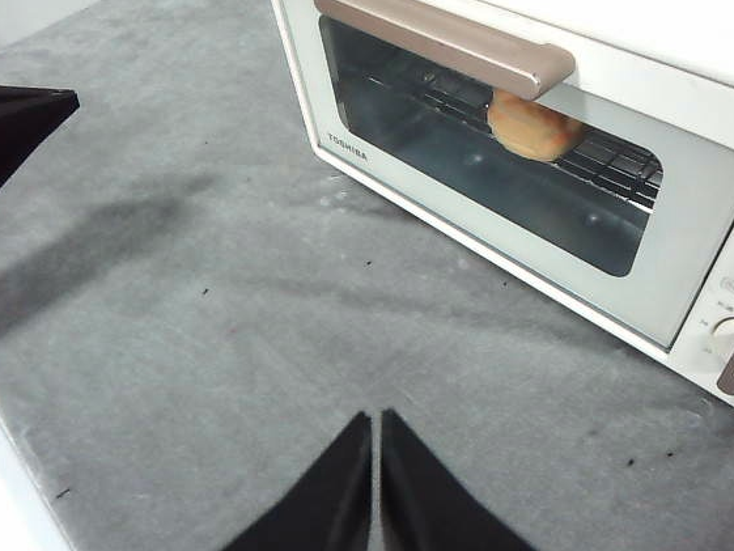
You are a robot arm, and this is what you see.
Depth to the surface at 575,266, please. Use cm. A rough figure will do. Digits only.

34

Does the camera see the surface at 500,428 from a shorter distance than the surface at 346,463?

no

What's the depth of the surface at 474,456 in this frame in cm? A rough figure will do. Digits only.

34

